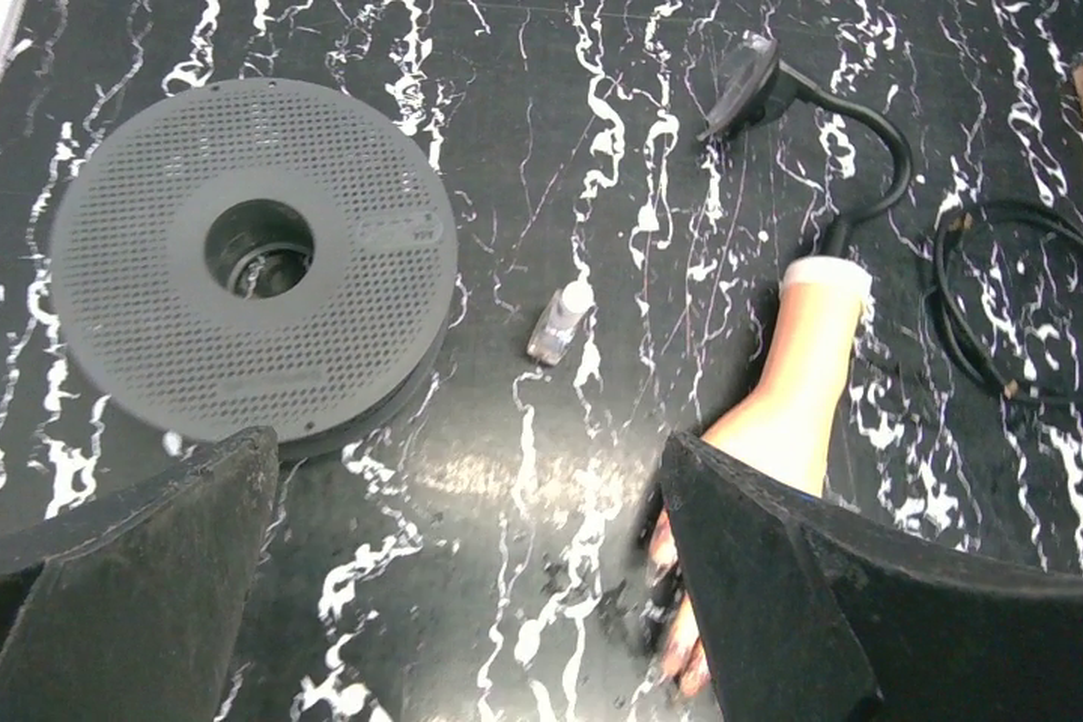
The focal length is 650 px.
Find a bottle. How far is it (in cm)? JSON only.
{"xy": [570, 304], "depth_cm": 33.5}
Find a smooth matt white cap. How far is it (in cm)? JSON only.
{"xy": [819, 269], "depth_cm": 38.4}
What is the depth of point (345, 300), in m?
0.322
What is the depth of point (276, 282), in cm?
34.3
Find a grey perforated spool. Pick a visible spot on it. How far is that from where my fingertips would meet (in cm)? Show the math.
Where the fingertips would meet: pixel (466, 444), depth ~ 14.9 cm
Grey perforated spool: pixel (265, 166), depth ~ 33.7 cm
Forward = object depth - fingertip depth = 33.7 - 14.9 = 18.8 cm
Right of the fingertips ~ -10.8 cm
Down from the fingertips ~ -12.2 cm
Distance = sqrt(forward**2 + right**2 + down**2) = sqrt(18.8**2 + (-10.8)**2 + (-12.2)**2) = 24.9 cm
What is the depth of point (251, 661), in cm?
33.6
